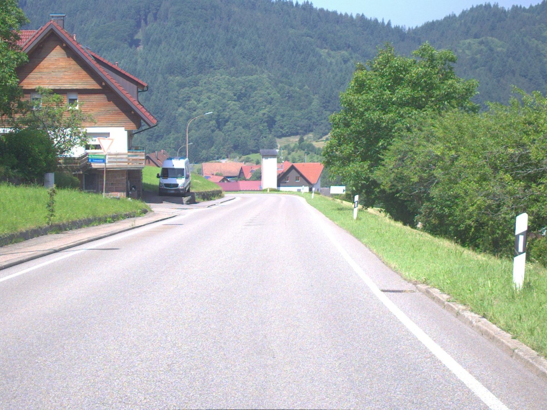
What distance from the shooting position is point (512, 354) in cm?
1056

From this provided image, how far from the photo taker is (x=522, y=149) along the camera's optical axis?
29388 mm

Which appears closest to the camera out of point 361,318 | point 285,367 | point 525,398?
point 525,398

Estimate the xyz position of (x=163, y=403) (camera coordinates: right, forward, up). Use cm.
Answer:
(-77, 816, -137)

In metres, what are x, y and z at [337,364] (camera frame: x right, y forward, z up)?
(0.54, 9.98, -1.35)

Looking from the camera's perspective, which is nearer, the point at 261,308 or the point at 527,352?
the point at 527,352

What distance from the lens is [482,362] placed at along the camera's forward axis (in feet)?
33.2

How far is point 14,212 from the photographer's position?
30.2m

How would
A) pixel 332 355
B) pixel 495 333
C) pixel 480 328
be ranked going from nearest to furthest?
pixel 332 355 → pixel 495 333 → pixel 480 328

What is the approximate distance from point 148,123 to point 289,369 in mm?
68239

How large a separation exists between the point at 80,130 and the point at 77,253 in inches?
2061

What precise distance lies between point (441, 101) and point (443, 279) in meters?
41.1

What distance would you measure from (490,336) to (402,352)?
1.32 m

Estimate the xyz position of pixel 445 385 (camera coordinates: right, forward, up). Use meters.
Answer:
(1.30, 8.92, -1.36)

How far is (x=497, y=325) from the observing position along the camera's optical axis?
12.0m

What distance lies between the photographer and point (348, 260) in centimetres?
2318

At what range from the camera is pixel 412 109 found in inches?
2172

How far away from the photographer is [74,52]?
76.0 metres

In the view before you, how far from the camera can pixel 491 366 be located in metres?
9.94

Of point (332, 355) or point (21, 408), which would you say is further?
point (332, 355)

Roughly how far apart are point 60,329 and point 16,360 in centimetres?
221

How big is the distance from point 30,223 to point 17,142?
35.2 metres

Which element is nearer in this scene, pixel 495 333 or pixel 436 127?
pixel 495 333
